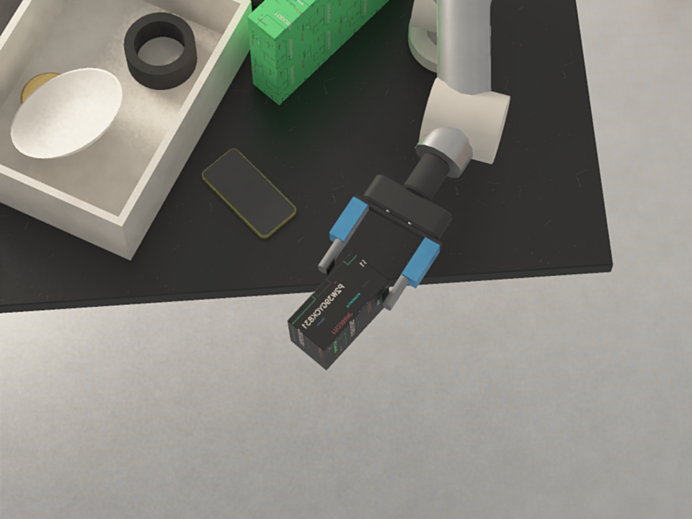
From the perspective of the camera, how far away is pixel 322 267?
249.8 centimetres

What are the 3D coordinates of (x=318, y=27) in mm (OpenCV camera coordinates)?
(-40, -336, 2766)

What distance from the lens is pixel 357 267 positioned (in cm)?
246.4

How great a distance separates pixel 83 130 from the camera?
9.033ft

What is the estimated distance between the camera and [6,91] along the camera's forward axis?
2836 millimetres

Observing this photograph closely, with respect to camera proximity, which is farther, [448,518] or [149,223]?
[448,518]

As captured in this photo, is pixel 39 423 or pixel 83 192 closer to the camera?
pixel 83 192

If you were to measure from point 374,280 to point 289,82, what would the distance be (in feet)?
1.571

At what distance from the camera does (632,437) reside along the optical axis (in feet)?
11.566

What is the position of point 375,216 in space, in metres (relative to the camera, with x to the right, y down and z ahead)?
(0.044, -0.063, 2.778)

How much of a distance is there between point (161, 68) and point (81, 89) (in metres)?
0.122

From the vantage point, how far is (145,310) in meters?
3.621

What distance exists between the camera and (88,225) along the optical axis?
2.701m

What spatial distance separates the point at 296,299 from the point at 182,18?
86.5 centimetres

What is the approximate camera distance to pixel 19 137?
2759 mm

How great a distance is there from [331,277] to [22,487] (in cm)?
123.6

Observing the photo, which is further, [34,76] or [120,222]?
[34,76]

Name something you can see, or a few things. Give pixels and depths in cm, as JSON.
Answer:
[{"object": "phone", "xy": [249, 193], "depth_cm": 278.3}, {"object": "bowl", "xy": [66, 113], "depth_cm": 279.1}]
